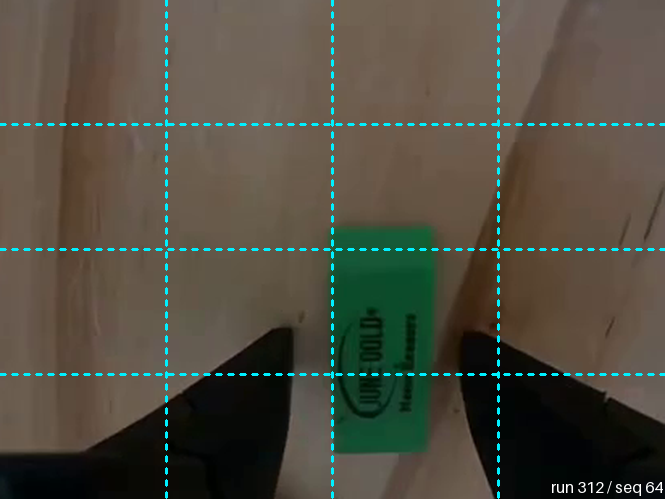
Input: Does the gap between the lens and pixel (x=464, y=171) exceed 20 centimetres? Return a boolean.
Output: false
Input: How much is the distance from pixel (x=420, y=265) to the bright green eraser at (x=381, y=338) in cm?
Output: approx. 1.6 centimetres
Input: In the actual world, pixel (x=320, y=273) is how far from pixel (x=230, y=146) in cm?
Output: approx. 2.9 centimetres
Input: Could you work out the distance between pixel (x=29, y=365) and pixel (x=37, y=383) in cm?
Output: approx. 0.4 centimetres
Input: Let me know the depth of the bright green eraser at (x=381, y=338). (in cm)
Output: approx. 10.0 centimetres
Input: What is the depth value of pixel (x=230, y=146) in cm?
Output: approx. 9.4 centimetres
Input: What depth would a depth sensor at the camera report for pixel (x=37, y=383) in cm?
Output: approx. 10.9 centimetres
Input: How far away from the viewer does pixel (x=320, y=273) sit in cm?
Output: approx. 10.2 centimetres
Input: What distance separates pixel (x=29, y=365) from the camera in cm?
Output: approx. 10.7 centimetres
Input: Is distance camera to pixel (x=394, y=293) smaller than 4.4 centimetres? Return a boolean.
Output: false
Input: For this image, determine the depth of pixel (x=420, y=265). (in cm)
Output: approx. 9.6 centimetres
